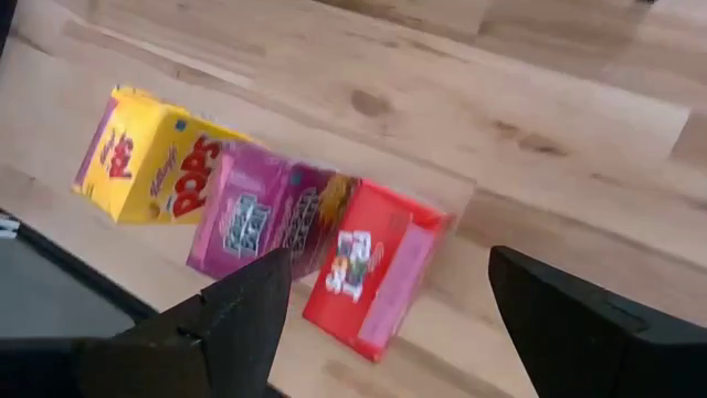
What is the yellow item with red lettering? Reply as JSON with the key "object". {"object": "Kellogg's Pops cereal box"}
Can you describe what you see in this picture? Three small cereal boxes, one yellow, one purple and one red, lie in a row on a light wooden surface, with dark gripper fingers at the bottom of the view.
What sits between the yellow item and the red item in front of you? a purple box
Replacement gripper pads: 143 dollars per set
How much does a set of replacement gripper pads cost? A set of replacement gripper pads costs 143 dollars.
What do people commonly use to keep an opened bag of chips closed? a bag clip
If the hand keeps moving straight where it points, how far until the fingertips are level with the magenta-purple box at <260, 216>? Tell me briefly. 61 mm in the pointing direction.
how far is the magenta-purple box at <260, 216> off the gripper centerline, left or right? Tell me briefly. Probably 58 mm to the left.
